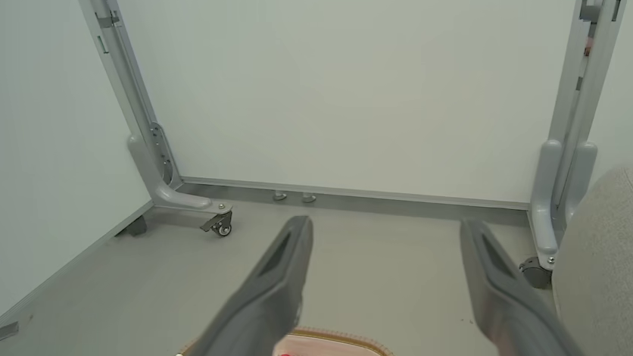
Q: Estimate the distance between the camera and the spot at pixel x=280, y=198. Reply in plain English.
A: It's roughly 107.9 centimetres from the lens.
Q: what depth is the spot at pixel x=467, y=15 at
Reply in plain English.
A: Close to 66.2 centimetres.
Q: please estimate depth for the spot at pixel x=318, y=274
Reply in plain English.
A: 78.9 centimetres.
